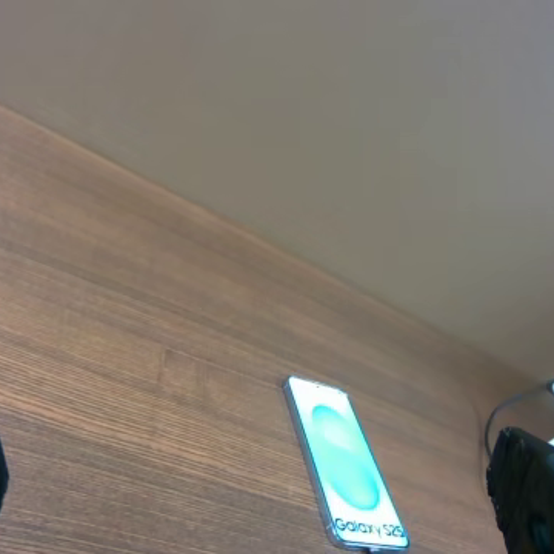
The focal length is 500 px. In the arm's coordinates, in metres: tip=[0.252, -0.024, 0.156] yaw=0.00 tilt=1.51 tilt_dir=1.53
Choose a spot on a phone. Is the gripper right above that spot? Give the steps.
Phone: pixel (362, 520)
Spot straight below the gripper: below the image
Error right in the image ~ 0.194 m
Error up in the image ~ 0.148 m
Image right, in the arm's axes = (cos(yaw), sin(yaw)) = (cos(0.00), sin(0.00)) = (1.000, 0.000)
Image up, in the arm's axes = (-sin(yaw), cos(yaw)) = (0.000, 1.000)
Move = error right * image right + error up * image up = 0.194 * (1.000, 0.000) + 0.148 * (0.000, 1.000) = (0.194, 0.148) m
New position = tip + move = (0.252, -0.024) + (0.194, 0.148) = (0.446, 0.124) m
Length of the move = sqrt(0.194**2 + 0.148**2) = 0.244 m
Lined up (within 0.02 m)? 0.244 >= 0.02, so no
